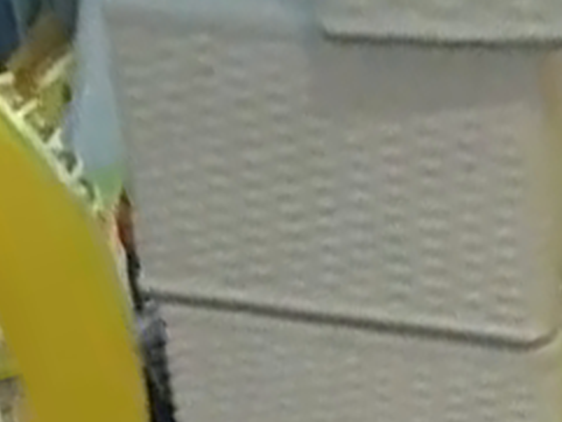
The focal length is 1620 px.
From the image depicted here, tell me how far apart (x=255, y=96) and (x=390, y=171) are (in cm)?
3.9

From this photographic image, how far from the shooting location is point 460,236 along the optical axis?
1.360 ft

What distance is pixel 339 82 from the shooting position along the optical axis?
1.304 feet

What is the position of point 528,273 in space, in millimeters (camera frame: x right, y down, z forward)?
(64, 16, 414)

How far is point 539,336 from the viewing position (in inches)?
16.80

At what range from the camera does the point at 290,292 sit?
444 millimetres

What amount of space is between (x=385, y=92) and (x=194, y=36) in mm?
50

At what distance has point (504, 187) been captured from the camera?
1.301ft

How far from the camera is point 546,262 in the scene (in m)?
0.411

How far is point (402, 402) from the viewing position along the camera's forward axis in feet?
1.482

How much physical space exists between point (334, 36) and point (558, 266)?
0.084 metres

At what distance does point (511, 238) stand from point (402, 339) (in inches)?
1.79

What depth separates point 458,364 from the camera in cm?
43.6

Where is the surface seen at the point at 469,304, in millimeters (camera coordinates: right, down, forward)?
(49, 24, 423)

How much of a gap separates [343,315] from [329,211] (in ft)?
0.114

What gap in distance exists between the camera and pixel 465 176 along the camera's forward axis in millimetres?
404

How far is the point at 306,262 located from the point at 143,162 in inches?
2.01

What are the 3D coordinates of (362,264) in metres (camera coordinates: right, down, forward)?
(0.022, 0.014, 0.431)
